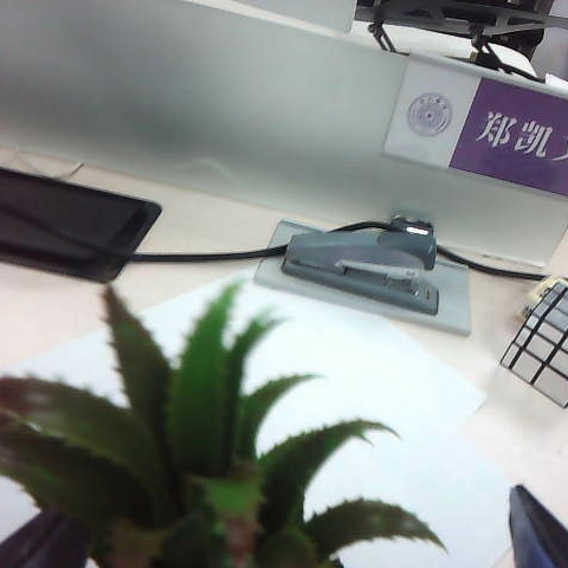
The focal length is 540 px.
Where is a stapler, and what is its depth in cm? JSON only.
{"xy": [381, 266], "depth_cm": 43.4}
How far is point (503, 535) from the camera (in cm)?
31.4
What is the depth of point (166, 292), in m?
0.406
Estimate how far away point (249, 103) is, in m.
0.464
